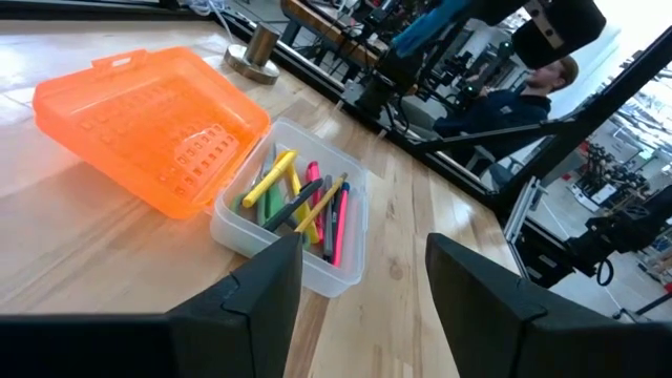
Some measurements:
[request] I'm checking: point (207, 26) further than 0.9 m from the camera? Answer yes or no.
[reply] no
